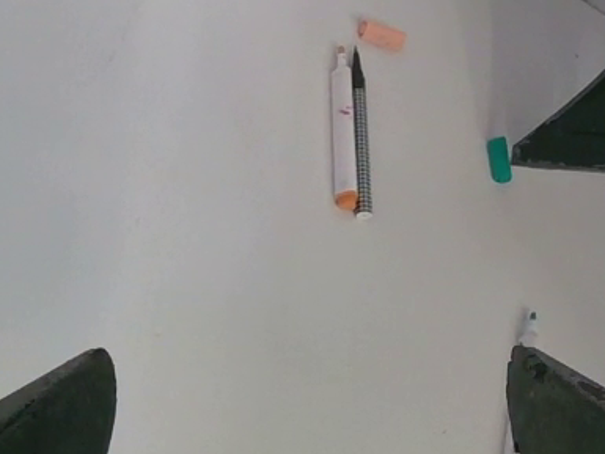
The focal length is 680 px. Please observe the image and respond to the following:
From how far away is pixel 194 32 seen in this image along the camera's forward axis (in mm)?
380

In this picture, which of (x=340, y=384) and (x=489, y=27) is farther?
(x=489, y=27)

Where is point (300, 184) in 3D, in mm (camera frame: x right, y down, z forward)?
(-1, -22, 373)

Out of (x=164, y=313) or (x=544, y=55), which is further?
(x=544, y=55)

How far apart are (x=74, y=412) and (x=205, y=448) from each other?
176mm

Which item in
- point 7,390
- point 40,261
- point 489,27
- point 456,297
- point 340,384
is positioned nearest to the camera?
point 7,390

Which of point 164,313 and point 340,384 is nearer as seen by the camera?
point 164,313

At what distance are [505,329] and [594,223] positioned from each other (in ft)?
0.47

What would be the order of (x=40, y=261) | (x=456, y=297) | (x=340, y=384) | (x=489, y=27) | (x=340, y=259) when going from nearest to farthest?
(x=40, y=261), (x=340, y=384), (x=340, y=259), (x=456, y=297), (x=489, y=27)

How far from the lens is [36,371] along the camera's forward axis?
10.53 inches

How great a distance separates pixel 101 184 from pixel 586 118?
0.920 ft

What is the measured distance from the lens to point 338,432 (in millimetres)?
321

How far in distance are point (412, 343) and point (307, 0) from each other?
224 mm

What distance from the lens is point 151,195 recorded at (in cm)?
32.6

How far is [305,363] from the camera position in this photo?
328mm

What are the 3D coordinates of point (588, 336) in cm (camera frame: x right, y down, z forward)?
(19.1, 7.4, 44.0)

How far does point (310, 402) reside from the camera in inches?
12.63

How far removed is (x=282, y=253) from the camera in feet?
1.14

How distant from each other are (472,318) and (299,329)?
119 millimetres

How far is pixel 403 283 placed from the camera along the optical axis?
38.0 centimetres

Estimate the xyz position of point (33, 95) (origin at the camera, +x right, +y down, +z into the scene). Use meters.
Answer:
(-0.123, -0.060, 0.318)

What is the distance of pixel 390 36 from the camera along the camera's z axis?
0.45 meters
